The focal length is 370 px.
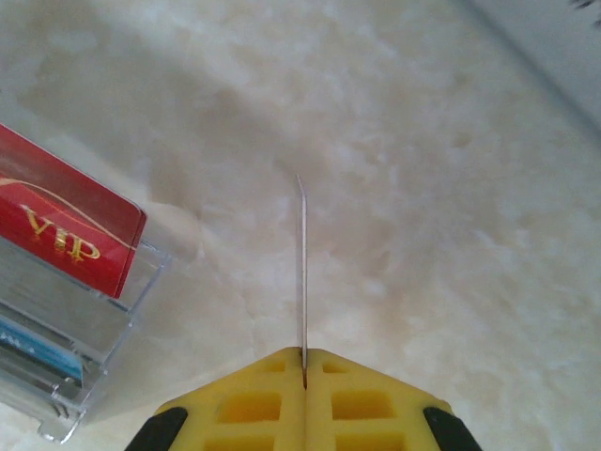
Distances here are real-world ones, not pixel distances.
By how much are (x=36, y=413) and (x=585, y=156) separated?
0.419 meters

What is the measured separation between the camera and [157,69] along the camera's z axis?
227mm

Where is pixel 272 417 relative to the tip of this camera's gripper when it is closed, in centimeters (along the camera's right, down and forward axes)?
(-0.6, 0.2, -2.1)

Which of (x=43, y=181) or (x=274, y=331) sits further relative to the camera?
(x=274, y=331)

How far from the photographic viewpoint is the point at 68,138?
21.0cm

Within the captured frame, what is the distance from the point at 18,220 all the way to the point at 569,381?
348 mm

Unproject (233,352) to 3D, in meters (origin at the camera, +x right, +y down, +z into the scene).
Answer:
(-0.040, 0.072, 0.217)

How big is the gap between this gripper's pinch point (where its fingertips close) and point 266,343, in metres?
0.135

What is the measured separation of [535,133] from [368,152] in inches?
5.81

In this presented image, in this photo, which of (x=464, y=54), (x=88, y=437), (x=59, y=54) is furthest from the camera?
(x=464, y=54)

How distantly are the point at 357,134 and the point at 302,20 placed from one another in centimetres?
8.9

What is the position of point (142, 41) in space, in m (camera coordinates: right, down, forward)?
(-0.098, -0.117, 0.227)

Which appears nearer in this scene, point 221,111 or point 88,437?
point 88,437

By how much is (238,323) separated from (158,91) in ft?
0.491

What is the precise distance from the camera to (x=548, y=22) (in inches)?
11.35

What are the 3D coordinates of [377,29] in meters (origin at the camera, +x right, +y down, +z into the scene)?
(0.056, -0.146, 0.269)

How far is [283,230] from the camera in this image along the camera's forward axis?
233 millimetres

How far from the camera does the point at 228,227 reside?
22.5cm

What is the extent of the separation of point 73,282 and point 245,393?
17.3 cm

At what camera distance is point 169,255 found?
215mm

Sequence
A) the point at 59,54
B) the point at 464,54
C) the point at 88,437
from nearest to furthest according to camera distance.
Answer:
the point at 88,437
the point at 59,54
the point at 464,54

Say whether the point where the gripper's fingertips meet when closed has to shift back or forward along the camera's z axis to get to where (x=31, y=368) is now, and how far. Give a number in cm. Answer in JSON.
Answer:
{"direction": "forward", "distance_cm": 5.8}

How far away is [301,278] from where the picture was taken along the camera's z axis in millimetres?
231

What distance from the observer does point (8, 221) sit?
12.5 cm

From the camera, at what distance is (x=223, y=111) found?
234 mm

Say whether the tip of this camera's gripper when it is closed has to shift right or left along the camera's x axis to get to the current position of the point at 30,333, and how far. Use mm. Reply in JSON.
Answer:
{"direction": "left", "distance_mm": 110}

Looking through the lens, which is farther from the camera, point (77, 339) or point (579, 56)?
point (579, 56)
